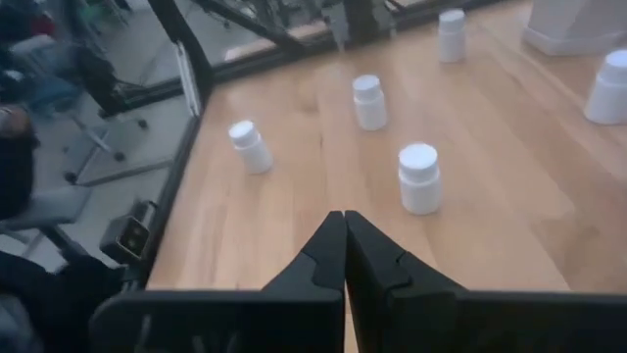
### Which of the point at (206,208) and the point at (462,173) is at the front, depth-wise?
The point at (462,173)

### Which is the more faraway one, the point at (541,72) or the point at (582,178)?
The point at (541,72)

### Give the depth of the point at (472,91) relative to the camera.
45.8 cm

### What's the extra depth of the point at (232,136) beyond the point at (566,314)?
38.5 cm

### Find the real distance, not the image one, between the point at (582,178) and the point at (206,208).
44.1 cm

